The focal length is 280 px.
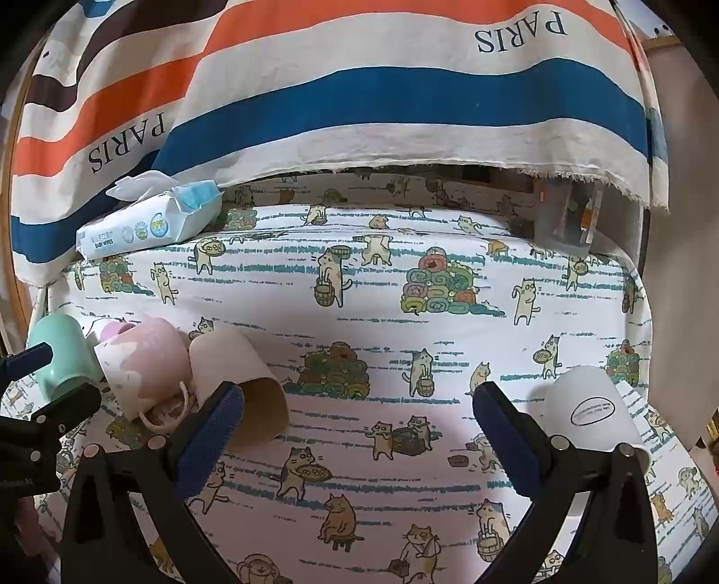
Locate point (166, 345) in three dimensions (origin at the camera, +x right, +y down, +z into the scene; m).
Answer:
(-0.182, 0.040, 0.210)

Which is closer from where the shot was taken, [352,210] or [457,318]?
[457,318]

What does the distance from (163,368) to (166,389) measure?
2.3 centimetres

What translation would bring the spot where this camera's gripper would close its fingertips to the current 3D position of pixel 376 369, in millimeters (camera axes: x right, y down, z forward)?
(16, 31, 145)

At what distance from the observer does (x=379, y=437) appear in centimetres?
21.5

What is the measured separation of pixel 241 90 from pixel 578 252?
41.4cm

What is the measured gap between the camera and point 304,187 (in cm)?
35.9

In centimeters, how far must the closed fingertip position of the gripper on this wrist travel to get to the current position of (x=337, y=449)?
11.1

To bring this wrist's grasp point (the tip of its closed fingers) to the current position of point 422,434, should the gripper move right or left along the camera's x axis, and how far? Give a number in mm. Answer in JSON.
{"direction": "right", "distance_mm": 53}

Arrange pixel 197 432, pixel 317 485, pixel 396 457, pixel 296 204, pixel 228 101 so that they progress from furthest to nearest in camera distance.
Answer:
pixel 296 204 > pixel 228 101 > pixel 396 457 > pixel 317 485 > pixel 197 432

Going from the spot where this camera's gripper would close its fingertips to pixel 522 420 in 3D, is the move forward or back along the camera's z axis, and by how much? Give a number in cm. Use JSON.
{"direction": "back", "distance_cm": 5.5}

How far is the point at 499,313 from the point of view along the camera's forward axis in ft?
0.826

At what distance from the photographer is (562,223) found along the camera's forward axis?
219mm

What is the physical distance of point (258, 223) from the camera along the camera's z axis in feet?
1.032

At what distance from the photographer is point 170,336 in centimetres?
21.9

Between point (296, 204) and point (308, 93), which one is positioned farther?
point (296, 204)

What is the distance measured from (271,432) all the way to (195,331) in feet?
0.496

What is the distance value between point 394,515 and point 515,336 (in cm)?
21.2

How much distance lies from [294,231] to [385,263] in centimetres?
10.8

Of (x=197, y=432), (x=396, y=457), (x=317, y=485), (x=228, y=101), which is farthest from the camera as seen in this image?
(x=228, y=101)

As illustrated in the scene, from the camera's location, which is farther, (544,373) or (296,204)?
(296,204)

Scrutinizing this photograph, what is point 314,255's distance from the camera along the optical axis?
0.238 metres

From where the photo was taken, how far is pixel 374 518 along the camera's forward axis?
0.464 ft

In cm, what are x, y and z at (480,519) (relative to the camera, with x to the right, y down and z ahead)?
(8.2, 14.7, 13.1)

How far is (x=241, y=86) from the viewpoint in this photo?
21.7 centimetres

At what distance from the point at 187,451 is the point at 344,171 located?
0.370 meters

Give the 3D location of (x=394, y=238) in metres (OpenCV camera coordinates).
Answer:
(0.031, -0.057, 0.238)
